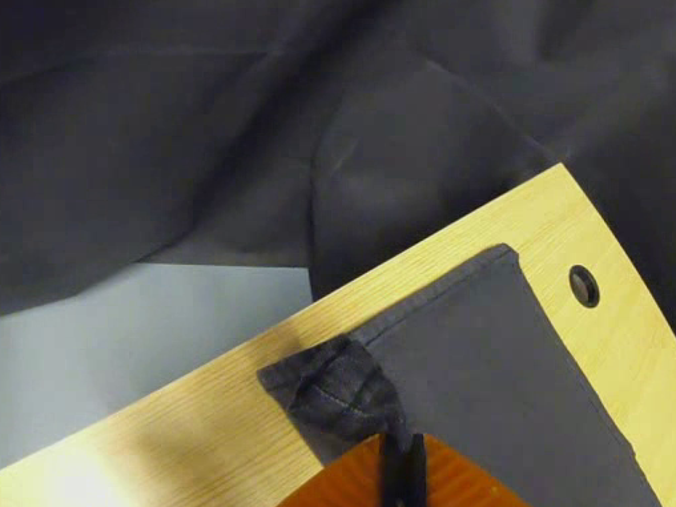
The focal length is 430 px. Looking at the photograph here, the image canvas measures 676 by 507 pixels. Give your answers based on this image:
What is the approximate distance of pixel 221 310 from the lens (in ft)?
3.43

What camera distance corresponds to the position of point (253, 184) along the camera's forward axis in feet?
2.75

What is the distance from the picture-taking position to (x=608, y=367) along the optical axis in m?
0.39

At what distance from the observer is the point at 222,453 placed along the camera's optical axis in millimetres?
222

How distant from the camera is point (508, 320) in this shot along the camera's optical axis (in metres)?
0.35

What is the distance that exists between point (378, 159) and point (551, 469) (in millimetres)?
637

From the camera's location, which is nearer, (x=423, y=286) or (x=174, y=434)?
(x=174, y=434)

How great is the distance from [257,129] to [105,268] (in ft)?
1.67

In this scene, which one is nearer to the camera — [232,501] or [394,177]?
[232,501]

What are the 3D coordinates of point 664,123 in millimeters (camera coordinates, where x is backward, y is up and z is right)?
(-429, 210, 436)

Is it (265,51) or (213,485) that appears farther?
(265,51)

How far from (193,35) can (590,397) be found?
0.66 meters

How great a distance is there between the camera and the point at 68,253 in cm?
75.7

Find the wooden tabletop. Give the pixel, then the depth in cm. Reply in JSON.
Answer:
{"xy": [153, 481], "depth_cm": 19.8}

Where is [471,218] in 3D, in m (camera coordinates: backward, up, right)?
(-0.401, 0.039, 0.130)

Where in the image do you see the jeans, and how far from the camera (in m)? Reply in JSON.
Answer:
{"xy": [506, 378], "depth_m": 0.324}

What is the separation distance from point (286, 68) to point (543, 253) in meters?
0.46

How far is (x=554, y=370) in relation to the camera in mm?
352

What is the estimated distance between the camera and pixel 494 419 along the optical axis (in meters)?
0.30
